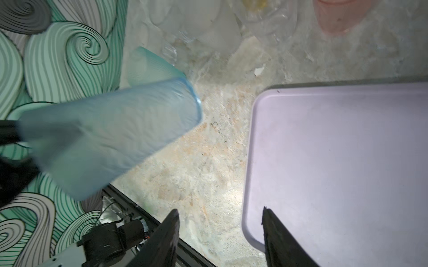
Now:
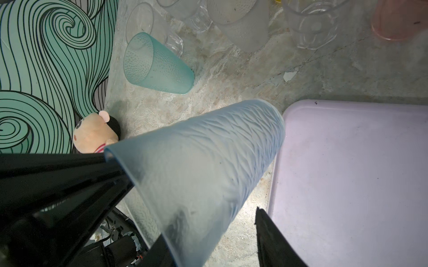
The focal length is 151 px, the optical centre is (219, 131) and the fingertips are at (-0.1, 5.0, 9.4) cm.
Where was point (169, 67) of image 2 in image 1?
[162, 72]
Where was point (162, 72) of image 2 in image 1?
[156, 76]
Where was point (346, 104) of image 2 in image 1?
[301, 89]
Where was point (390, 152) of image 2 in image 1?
[337, 126]
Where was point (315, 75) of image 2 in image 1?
[278, 68]
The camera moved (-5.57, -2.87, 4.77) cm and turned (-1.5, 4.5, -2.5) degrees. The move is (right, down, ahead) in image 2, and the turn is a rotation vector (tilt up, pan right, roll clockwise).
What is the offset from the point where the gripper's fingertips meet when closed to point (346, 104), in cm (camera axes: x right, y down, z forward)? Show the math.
In image 1: (301, 89)
Lens distortion: small
Without the rotation = (301, 89) rotated by (1.5, -4.5, 2.5) degrees = (289, 90)
Parallax in x = 289 − 346 = -57 px
Pixels from centre = 289 − 219 = 70 px
Depth = (focal length × move right − pixels from centre × move ahead) / parallax = (151 × (-5.57) − 70 × 4.77) / (-57) = (-841.07 − 333.9) / (-57) = -1174.97 / (-57) = 20.6 cm
Right of the camera ≈ 17.3 cm
Down from the camera ≈ -3.5 cm
From the fingertips = (right, down, depth) − fingertips = (17.3, -3.5, 20.6) − (-0.1, 5.0, 9.4) = (17.4, -8.5, 11.2) cm
Would closing now pinch that exact spot? no
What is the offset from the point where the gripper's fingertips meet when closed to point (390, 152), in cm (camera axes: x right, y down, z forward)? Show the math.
In image 1: (337, 126)
Lens distortion: small
Without the rotation = (337, 126) rotated by (1.5, -4.5, 2.5) degrees = (319, 127)
Parallax in x = 319 − 390 = -71 px
Pixels from centre = 319 − 219 = 100 px
Depth = (focal length × move right − pixels from centre × move ahead) / parallax = (151 × (-5.57) − 100 × 4.77) / (-71) = (-841.07 − 477) / (-71) = -1318.07 / (-71) = 18.6 cm
Right of the camera ≈ 21.1 cm
Down from the camera ≈ 2.4 cm
From the fingertips = (right, down, depth) − fingertips = (21.1, 2.4, 18.6) − (-0.1, 5.0, 9.4) = (21.2, -2.6, 9.2) cm
Would closing now pinch that exact spot? no
